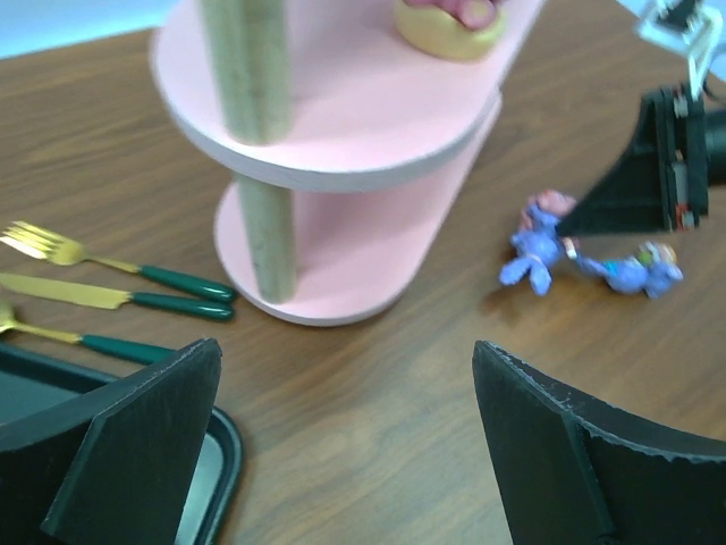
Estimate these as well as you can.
distance from the surface at (338, 488) to the surface at (472, 315) (metres)?
Approx. 0.176 metres
Determine the distance from the surface at (102, 21) to the surface at (76, 270). In metres, please.
Approx. 0.332 metres
What's the distance from my viewpoint to the surface at (472, 315) (metres)?
Approx. 0.382 metres
